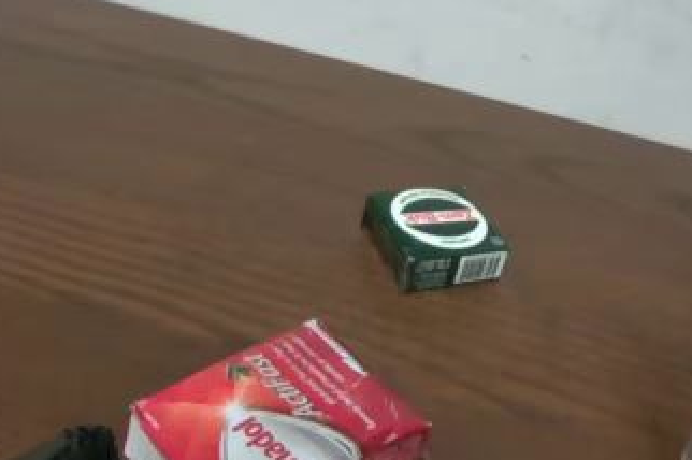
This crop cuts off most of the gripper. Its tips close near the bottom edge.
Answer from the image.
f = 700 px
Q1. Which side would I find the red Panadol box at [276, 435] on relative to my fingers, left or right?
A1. left

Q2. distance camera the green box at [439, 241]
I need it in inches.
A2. 14.8 inches

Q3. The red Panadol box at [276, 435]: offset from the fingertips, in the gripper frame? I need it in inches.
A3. left: 2.2 inches / down: 4.1 inches / forward: 4.4 inches

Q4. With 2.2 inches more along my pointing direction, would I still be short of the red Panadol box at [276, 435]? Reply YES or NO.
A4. YES

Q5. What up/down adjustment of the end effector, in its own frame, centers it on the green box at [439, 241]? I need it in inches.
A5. down: 4.2 inches

